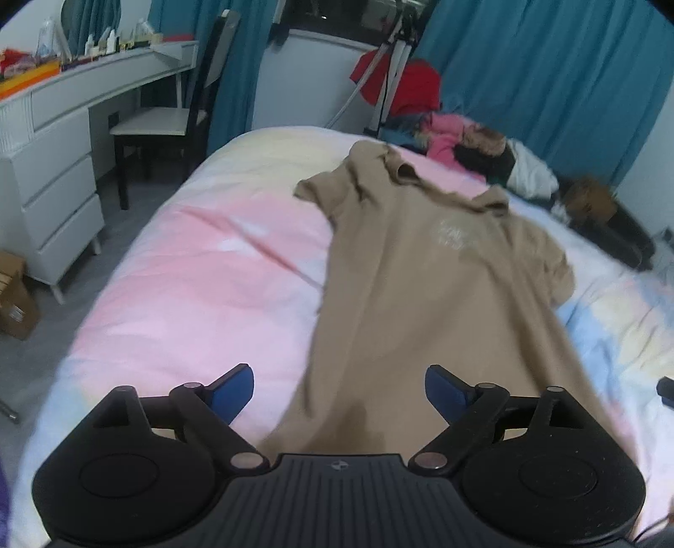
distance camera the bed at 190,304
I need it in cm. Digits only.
29.3
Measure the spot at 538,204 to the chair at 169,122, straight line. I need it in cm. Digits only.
165.2
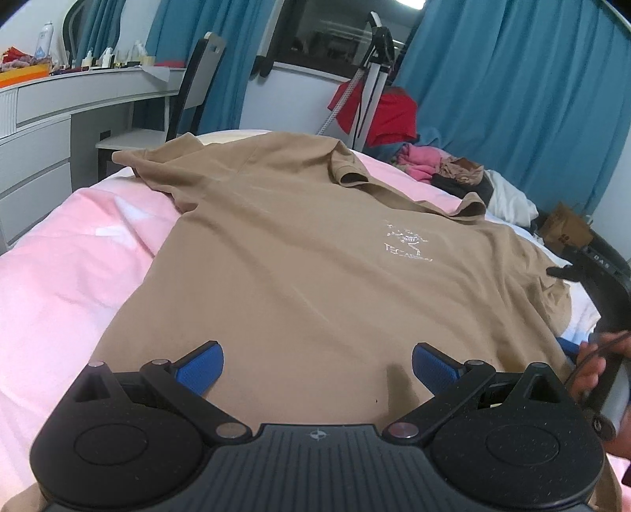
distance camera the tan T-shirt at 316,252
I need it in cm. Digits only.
25.0
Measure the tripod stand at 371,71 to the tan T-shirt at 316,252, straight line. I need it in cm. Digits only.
89.9
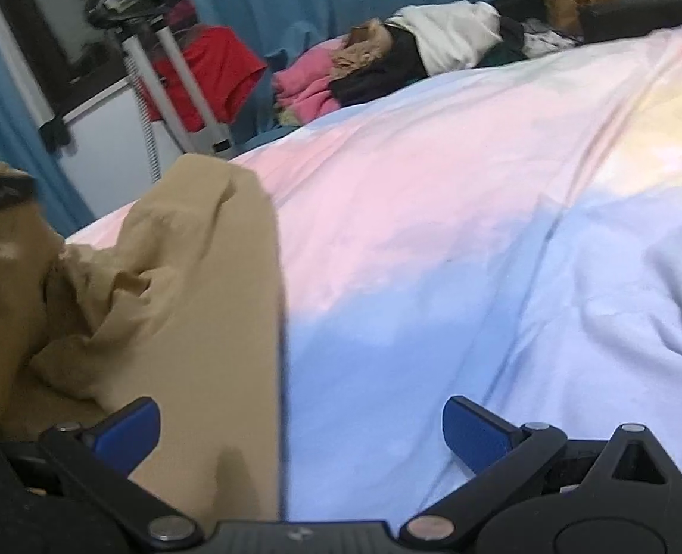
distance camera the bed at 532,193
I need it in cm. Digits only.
28.1
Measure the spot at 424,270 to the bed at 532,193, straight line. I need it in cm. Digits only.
10.1
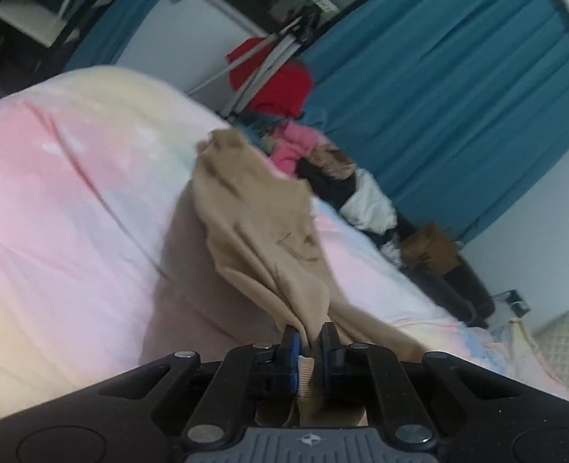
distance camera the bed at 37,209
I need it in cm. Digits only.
27.6
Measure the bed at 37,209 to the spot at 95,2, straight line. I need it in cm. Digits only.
110.8
